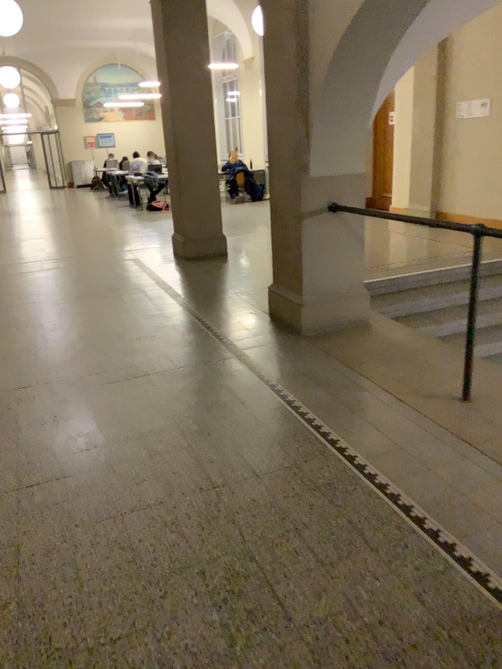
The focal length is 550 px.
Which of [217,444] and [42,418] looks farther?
[42,418]

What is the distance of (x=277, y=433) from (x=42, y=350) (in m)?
2.22

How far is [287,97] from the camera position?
3.80 metres

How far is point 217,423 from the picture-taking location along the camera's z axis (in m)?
2.97

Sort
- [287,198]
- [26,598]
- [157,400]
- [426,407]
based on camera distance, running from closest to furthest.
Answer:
[26,598], [426,407], [157,400], [287,198]

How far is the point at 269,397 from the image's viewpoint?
323 centimetres

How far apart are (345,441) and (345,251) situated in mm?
1841

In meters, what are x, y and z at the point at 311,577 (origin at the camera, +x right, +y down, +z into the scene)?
(0.21, 0.85, 1.88)

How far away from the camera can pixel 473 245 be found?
9.56 ft

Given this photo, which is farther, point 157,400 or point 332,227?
point 332,227

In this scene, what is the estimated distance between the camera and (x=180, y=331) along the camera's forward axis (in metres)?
4.44

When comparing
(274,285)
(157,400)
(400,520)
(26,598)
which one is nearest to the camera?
(26,598)

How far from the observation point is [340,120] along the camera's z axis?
3725mm

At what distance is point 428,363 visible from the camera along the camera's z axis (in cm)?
354

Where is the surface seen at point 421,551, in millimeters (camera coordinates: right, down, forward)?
(610, 799, 1973)

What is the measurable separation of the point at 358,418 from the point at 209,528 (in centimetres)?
110

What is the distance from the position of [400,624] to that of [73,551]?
1.19 metres

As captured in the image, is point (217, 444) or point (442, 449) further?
point (217, 444)

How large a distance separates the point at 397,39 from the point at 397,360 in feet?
6.62

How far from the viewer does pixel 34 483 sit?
8.34ft

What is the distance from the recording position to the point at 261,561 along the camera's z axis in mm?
1964

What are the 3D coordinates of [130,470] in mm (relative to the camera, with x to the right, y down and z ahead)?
(-557, 670, 2588)

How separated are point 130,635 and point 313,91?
3273mm
